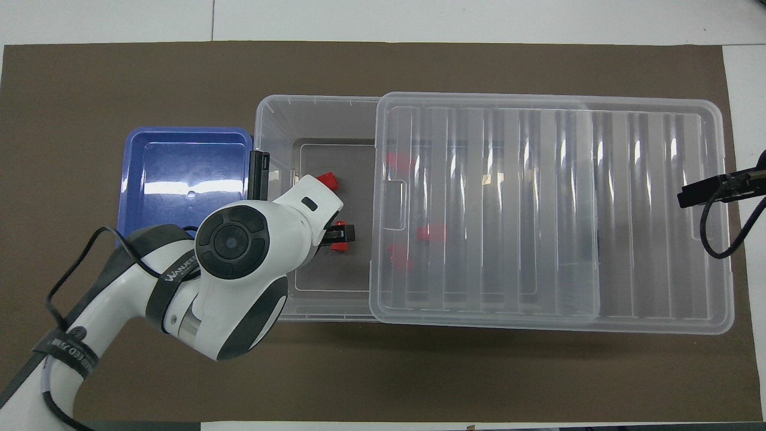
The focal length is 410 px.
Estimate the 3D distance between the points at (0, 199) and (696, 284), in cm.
133.8
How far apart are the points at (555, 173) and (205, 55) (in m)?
0.760
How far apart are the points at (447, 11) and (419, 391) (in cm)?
81.4
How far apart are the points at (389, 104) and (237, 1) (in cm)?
49.0
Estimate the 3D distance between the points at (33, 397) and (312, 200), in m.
0.321
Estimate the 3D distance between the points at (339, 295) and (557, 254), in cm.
42.4
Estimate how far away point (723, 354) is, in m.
0.823
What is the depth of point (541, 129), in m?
0.703
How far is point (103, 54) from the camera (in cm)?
90.2
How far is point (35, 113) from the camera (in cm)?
88.6
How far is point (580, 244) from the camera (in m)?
0.675
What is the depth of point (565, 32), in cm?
90.4
